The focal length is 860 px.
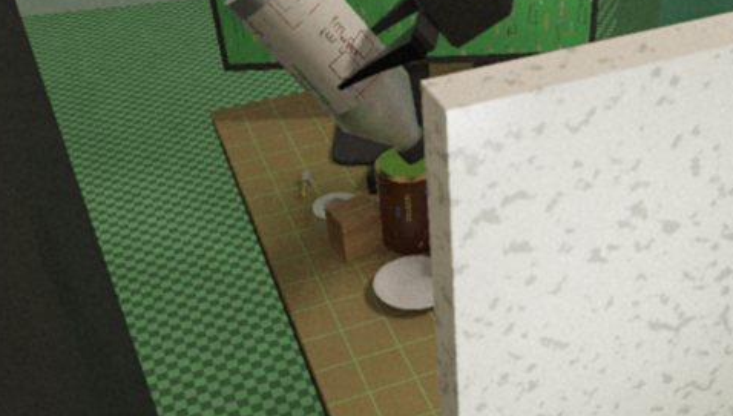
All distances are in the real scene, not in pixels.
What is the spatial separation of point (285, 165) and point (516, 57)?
343mm

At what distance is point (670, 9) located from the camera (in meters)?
1.476

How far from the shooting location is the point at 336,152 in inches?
46.52

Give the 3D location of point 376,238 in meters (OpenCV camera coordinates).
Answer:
(0.012, 0.036, 0.999)

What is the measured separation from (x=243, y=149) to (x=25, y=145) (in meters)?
0.360

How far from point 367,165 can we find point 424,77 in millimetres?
145

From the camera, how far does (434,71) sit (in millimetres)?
1382

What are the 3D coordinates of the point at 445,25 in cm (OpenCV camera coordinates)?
(5.5, -12.7, 59.8)

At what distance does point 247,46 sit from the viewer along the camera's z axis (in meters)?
1.165

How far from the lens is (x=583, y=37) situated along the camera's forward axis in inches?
44.06

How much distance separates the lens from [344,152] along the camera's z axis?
1.180m

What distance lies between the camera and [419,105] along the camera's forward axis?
1207 mm

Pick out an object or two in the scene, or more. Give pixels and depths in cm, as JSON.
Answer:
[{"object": "can", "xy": [402, 204], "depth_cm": 95.1}, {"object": "bottle", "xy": [327, 49], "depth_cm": 63.0}, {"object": "block", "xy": [354, 227], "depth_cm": 97.5}, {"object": "bowl", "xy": [407, 283], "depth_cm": 95.1}]

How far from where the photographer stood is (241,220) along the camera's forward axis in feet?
9.042
